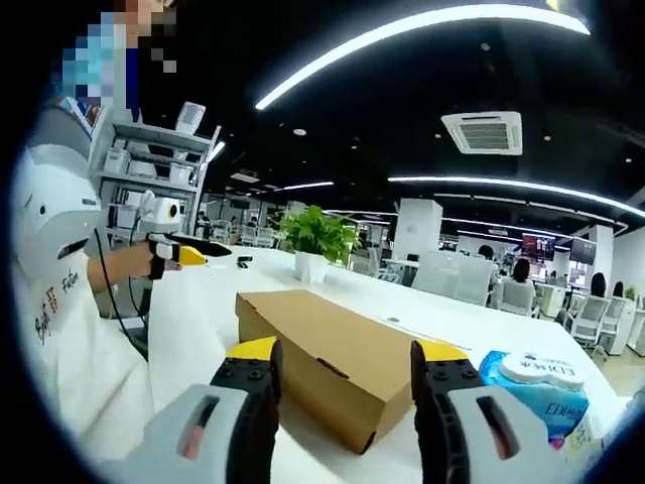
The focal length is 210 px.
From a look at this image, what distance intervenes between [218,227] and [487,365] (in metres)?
6.426

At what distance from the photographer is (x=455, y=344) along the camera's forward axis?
435 mm

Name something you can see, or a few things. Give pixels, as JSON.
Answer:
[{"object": "blue wipes pack", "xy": [534, 388]}]

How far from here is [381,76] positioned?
1688mm

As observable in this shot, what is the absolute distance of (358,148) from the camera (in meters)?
3.492

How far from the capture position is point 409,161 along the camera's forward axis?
353.1 centimetres

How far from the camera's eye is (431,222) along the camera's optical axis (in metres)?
5.397

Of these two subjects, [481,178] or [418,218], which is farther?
[418,218]

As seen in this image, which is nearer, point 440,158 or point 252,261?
point 252,261

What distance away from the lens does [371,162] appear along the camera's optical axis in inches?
156.22

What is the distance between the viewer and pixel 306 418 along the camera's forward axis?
18.3cm

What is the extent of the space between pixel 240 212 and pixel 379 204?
13.118ft

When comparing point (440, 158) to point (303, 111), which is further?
point (440, 158)

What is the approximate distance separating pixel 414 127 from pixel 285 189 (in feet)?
13.703

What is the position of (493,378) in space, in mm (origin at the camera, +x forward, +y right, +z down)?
(127, 142, 122)

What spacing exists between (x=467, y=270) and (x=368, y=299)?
659mm

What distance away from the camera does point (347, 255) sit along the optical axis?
3.075 feet

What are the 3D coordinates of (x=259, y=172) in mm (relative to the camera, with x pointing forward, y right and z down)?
(5222, -2167, -1981)
